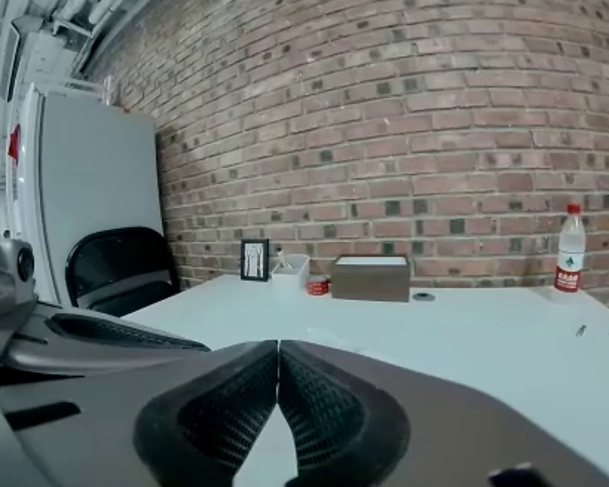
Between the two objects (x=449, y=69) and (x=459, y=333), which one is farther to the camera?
(x=449, y=69)

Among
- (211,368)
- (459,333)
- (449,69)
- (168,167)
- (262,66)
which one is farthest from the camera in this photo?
(168,167)

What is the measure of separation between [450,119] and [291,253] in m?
0.626

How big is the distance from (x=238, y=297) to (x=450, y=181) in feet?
2.244

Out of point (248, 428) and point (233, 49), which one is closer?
point (248, 428)

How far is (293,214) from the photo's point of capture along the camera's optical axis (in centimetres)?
73.1

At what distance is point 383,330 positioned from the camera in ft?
1.402

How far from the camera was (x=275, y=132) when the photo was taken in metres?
0.698

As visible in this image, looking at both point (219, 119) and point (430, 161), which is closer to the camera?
point (430, 161)

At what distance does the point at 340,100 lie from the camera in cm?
60.3

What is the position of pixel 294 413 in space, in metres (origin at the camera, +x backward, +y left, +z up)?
(-0.089, 0.003, -0.078)

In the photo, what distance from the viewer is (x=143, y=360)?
3.12 inches

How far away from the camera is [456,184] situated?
54.0cm

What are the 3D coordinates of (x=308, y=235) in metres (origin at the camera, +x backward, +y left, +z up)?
(-0.725, -0.012, 0.027)

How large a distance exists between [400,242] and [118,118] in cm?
112.9

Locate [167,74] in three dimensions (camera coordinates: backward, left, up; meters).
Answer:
(-0.828, 0.669, 0.844)

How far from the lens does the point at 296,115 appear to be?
660mm

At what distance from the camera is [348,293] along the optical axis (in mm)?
577

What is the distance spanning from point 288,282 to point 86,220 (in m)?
0.735

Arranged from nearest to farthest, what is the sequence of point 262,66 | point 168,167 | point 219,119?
1. point 262,66
2. point 219,119
3. point 168,167

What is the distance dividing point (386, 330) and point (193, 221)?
0.852 metres

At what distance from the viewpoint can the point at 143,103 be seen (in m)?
0.921

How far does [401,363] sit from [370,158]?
0.519 metres
